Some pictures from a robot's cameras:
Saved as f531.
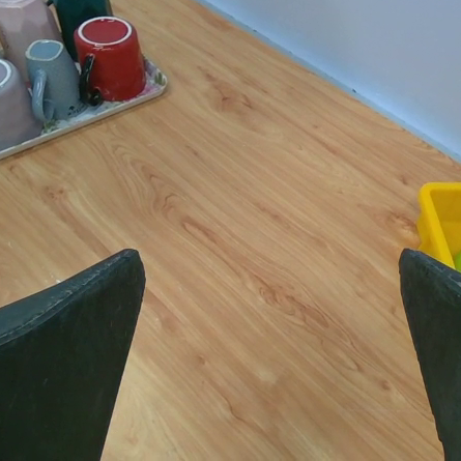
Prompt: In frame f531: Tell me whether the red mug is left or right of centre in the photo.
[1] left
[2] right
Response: 1

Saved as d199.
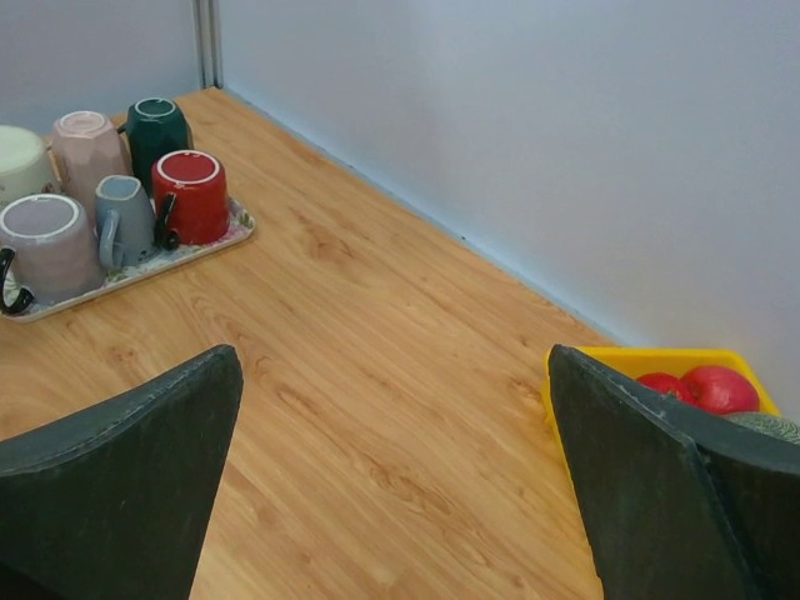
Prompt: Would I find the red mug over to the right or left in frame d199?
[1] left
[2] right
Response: 1

